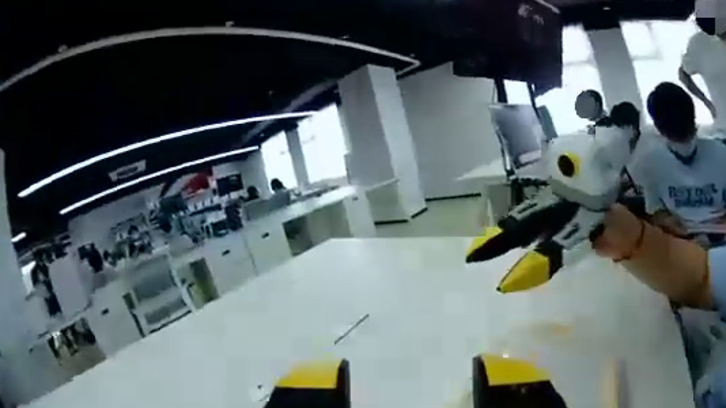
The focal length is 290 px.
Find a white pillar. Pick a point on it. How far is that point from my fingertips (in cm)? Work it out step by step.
Where the fingertips would meet: at (400, 337), depth ~ 12.4 cm
White pillar: at (374, 112), depth ~ 409.8 cm
Ahead = object depth - fingertip depth = 409.8 - 12.4 = 397.4 cm
Right of the fingertips ~ -47.5 cm
Down from the fingertips ~ -177.8 cm
Distance = sqrt(ahead**2 + right**2 + down**2) = sqrt(397.4**2 + (-47.5)**2 + (-177.8)**2) = 437.9 cm
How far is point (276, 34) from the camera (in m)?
2.258
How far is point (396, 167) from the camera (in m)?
4.233
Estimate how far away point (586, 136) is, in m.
0.235
